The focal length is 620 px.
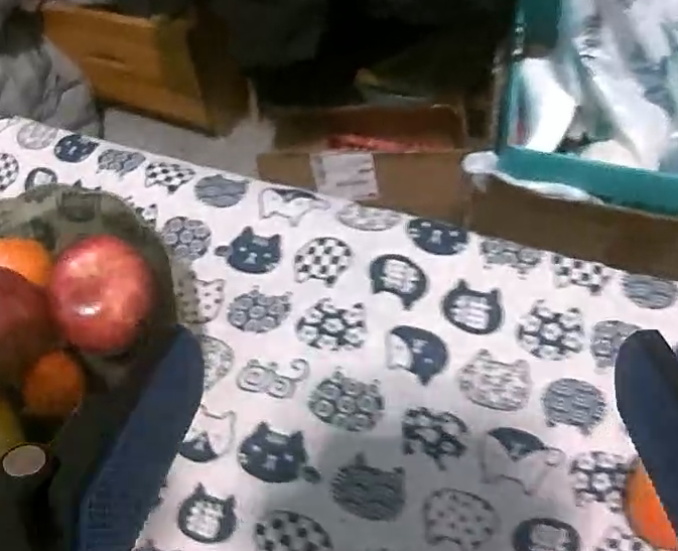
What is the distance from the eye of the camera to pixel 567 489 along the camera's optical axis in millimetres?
325

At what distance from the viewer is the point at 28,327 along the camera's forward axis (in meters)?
0.333

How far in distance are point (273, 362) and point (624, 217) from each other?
0.330 meters

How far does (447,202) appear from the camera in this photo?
772 mm

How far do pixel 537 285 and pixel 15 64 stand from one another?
873mm

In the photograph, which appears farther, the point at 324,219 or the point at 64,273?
the point at 324,219

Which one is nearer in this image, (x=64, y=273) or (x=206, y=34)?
(x=64, y=273)

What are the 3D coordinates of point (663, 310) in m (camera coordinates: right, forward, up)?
(0.203, 0.356, -0.028)

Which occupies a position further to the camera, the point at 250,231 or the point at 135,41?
the point at 135,41

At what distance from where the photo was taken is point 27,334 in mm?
333

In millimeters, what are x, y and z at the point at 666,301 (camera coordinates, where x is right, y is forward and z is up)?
(206, 358, -23)

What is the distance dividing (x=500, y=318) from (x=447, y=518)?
0.128 meters

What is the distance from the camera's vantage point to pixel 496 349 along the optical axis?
369 millimetres

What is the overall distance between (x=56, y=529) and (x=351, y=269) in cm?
32.1

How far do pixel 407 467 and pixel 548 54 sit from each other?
453 mm

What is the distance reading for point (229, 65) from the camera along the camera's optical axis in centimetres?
91.0

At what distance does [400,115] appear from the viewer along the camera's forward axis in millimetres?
812

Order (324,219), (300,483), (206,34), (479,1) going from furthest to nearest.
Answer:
(206,34)
(479,1)
(324,219)
(300,483)

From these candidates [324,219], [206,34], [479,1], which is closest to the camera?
[324,219]

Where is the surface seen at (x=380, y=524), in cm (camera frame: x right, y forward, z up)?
(1.9, 31.7, -13.5)

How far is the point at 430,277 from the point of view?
1.278ft

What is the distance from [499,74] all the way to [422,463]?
403mm

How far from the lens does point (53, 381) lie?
13.81 inches
